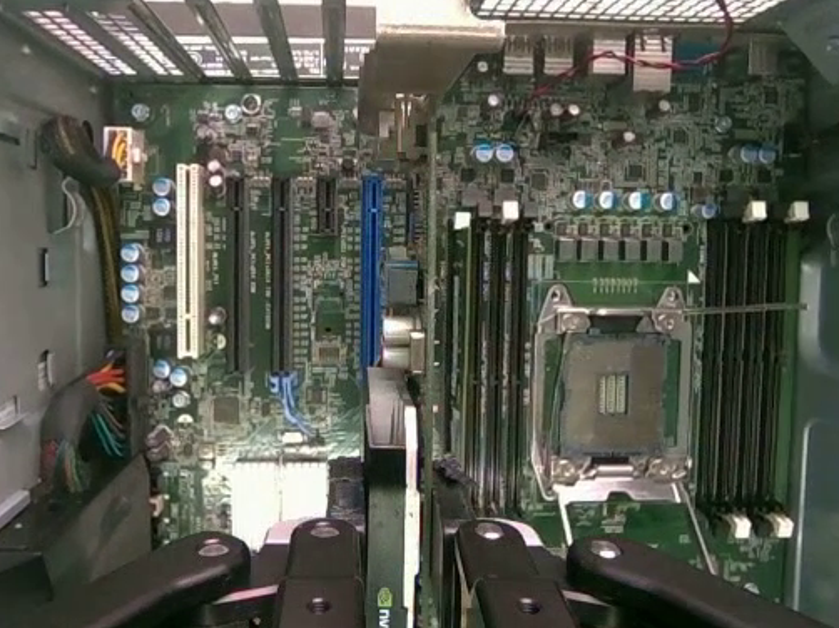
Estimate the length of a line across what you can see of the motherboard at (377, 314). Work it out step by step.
Real size ≈ 31.8 cm
Edge pixels: (122, 303), (794, 333)
Apparent size = √((794 - 122)² + (333 - 303)²) = 673 px
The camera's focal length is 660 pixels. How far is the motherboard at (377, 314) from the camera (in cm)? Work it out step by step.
Depth = focal length · real size / apparent size = 660 · 31.8 / 673 = 31.2 cm
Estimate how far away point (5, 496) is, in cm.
21.3
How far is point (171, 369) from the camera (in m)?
0.30
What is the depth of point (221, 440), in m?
0.31
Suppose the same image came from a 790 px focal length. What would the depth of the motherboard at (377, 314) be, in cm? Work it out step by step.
Depth = focal length · real size / apparent size = 790 · 31.8 / 673 = 37.3 cm
